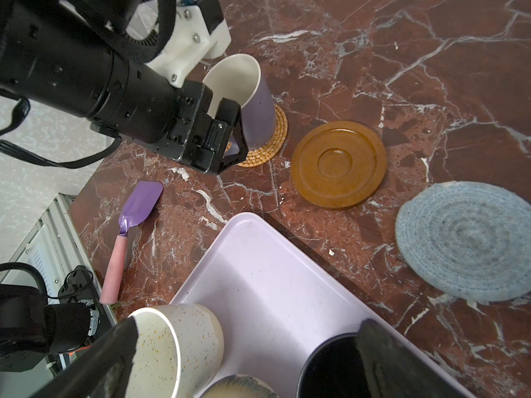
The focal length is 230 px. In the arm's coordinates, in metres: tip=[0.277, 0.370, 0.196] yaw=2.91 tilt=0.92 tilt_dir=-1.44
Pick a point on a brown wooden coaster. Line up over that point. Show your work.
Brown wooden coaster: at (339, 164)
Spot straight below the gripper: (311, 305)
Offset right in the picture: about 0.052 m
Offset up in the picture: about 0.150 m
Picture right, in the arm's axes = (cos(yaw), sin(yaw)) = (cos(2.91), sin(2.91)) = (-0.973, 0.230)
Picture up, in the arm's axes = (-sin(yaw), cos(yaw)) = (-0.230, -0.973)
Move = offset right * picture right + offset up * picture up = 0.052 * (-0.973, 0.230) + 0.150 * (-0.230, -0.973) = (-0.085, -0.134) m
Goal = tip + move = (0.277, 0.370) + (-0.085, -0.134) = (0.192, 0.236) m
Distance to move = sqrt((-0.085)^2 + (-0.134)^2) = 0.159 m
Lined up already (within 0.02 m)? 0.159 >= 0.02, so no
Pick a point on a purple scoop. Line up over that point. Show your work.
Purple scoop: at (140, 203)
Spot straight below the gripper: (311, 305)
Offset right in the picture: about -0.264 m
Offset up in the picture: about 0.149 m
Picture right, in the arm's axes = (cos(yaw), sin(yaw)) = (cos(2.91), sin(2.91)) = (-0.973, 0.230)
Picture up, in the arm's axes = (-sin(yaw), cos(yaw)) = (-0.230, -0.973)
Move = offset right * picture right + offset up * picture up = -0.264 * (-0.973, 0.230) + 0.149 * (-0.230, -0.973) = (0.223, -0.206) m
Goal = tip + move = (0.277, 0.370) + (0.223, -0.206) = (0.500, 0.164) m
Distance to move = sqrt(0.223^2 + (-0.206)^2) = 0.304 m
Lined up already (within 0.02 m)? 0.304 >= 0.02, so no
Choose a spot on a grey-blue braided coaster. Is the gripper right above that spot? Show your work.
Grey-blue braided coaster: at (473, 241)
Spot straight below the gripper: (311, 305)
Offset right in the picture: about 0.153 m
Offset up in the picture: about 0.052 m
Picture right, in the arm's axes = (cos(yaw), sin(yaw)) = (cos(2.91), sin(2.91)) = (-0.973, 0.230)
Picture up, in the arm's axes = (-sin(yaw), cos(yaw)) = (-0.230, -0.973)
Move = offset right * picture right + offset up * picture up = 0.153 * (-0.973, 0.230) + 0.052 * (-0.230, -0.973) = (-0.161, -0.015) m
Goal = tip + move = (0.277, 0.370) + (-0.161, -0.015) = (0.116, 0.355) m
Distance to move = sqrt((-0.161)^2 + (-0.015)^2) = 0.162 m
Lined up (within 0.02 m)? 0.162 >= 0.02, so no
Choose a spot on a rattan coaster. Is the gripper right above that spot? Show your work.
Rattan coaster: at (273, 138)
Spot straight below the gripper: (311, 305)
Offset right in the picture: about -0.028 m
Offset up in the picture: about 0.209 m
Picture right, in the arm's axes = (cos(yaw), sin(yaw)) = (cos(2.91), sin(2.91)) = (-0.973, 0.230)
Picture up, in the arm's axes = (-sin(yaw), cos(yaw)) = (-0.230, -0.973)
Move = offset right * picture right + offset up * picture up = -0.028 * (-0.973, 0.230) + 0.209 * (-0.230, -0.973) = (-0.021, -0.210) m
Goal = tip + move = (0.277, 0.370) + (-0.021, -0.210) = (0.256, 0.160) m
Distance to move = sqrt((-0.021)^2 + (-0.210)^2) = 0.211 m
Lined up (within 0.02 m)? 0.211 >= 0.02, so no
